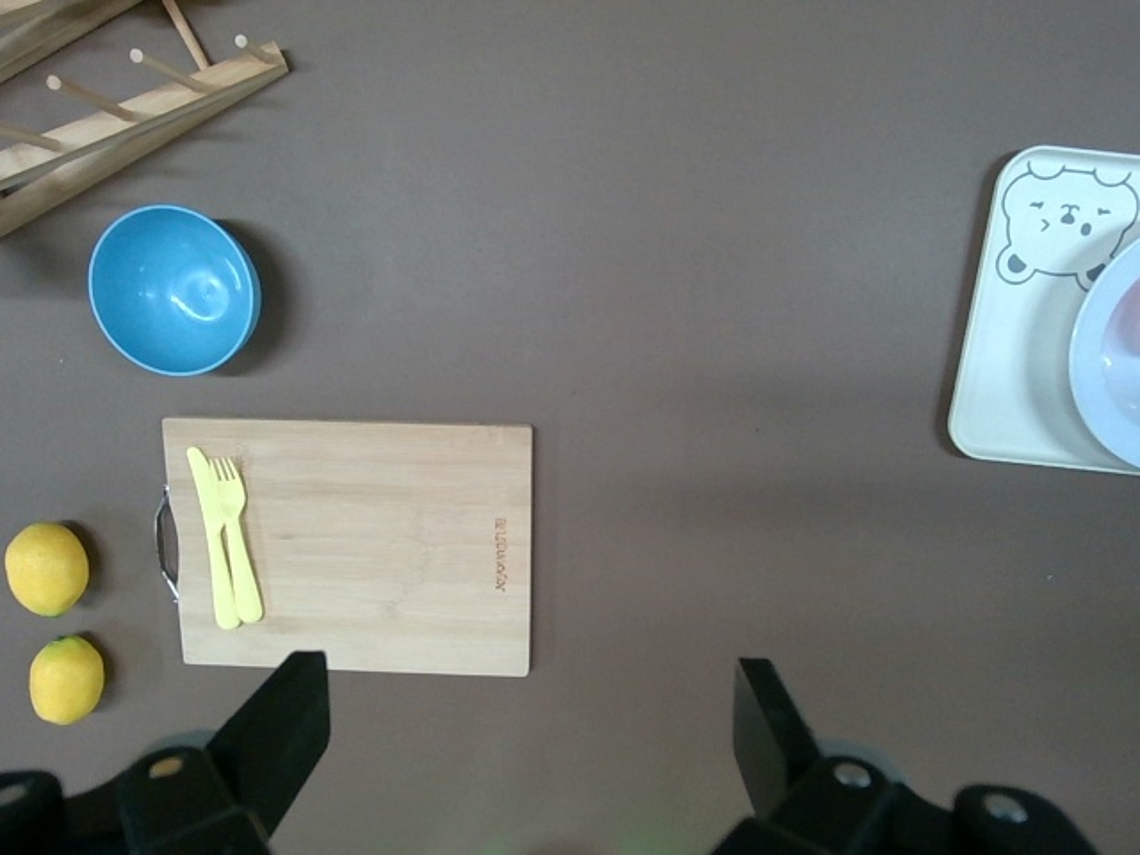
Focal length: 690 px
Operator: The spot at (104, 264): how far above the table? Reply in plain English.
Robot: The spot at (104, 264) is 5.1 cm above the table.
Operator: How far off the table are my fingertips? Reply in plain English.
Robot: The tool tip's height over the table is 46.0 cm.
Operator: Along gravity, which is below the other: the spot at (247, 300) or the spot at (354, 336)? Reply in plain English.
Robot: The one that's lower is the spot at (354, 336).
